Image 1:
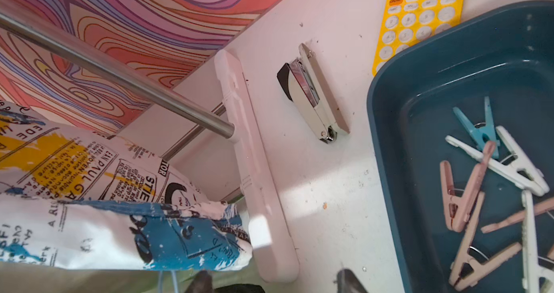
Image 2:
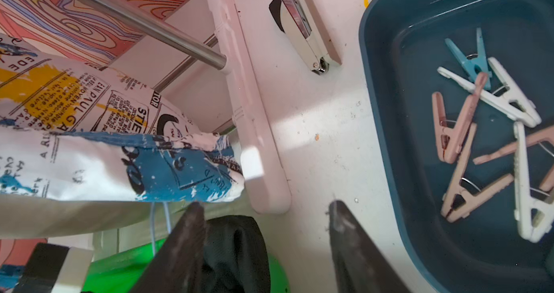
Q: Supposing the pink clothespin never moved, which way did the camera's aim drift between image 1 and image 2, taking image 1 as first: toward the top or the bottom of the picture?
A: the bottom
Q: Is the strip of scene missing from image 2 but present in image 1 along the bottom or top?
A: top
